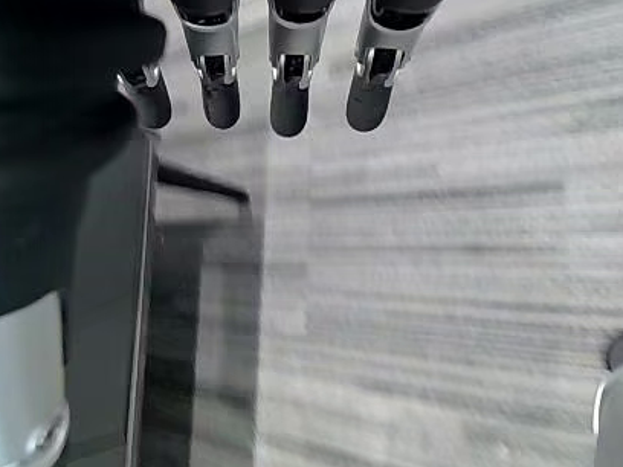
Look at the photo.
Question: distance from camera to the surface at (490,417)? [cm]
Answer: 58.1 centimetres

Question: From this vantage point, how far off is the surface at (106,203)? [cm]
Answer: 51.2 centimetres

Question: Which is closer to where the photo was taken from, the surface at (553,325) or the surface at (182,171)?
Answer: The surface at (553,325)

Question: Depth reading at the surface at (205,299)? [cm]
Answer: 82.8 centimetres

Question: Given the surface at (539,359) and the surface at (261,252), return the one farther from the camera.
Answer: The surface at (261,252)

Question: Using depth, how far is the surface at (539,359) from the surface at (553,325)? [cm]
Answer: 4.1 centimetres

